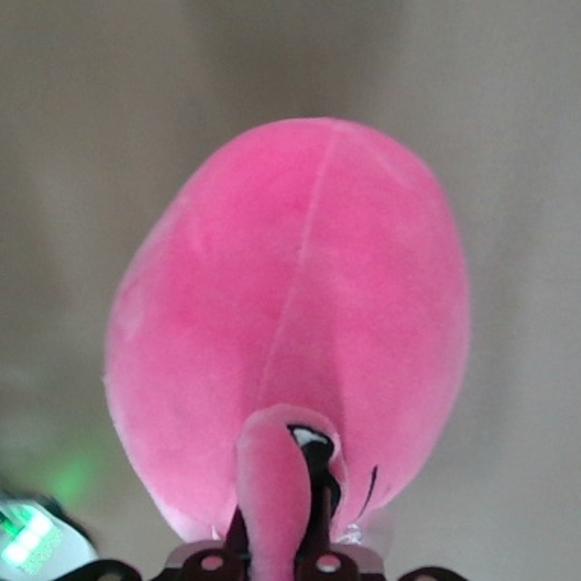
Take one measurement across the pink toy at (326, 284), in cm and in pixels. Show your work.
Physical span ≈ 15.4 cm
Edges: (174, 527), (410, 152)
Span in the image = √((410 − 174)² + (527 − 152)²) = 443 px
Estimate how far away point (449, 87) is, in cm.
45.1
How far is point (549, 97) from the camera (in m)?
0.441
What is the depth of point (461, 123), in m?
0.464
